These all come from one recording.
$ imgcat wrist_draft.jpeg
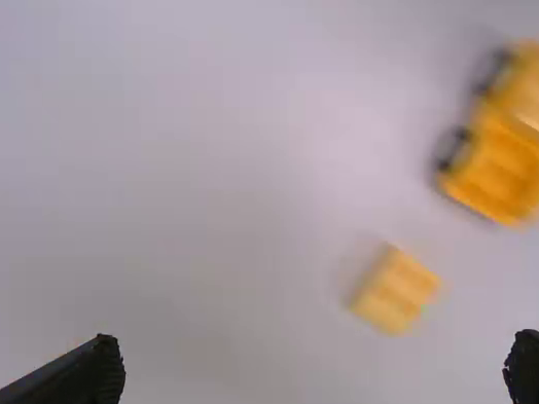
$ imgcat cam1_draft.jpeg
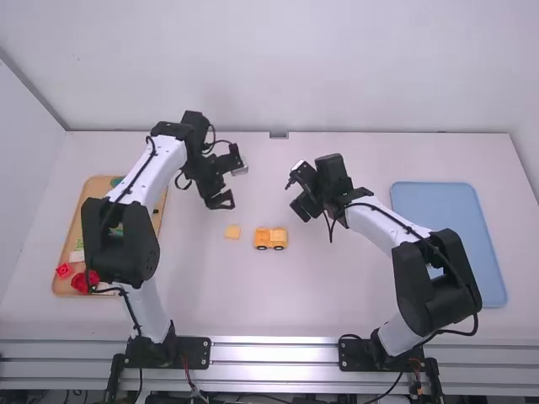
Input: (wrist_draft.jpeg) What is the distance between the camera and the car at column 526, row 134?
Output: 8.5 in.
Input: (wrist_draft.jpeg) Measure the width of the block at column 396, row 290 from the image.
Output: I'd estimate 1.6 in.
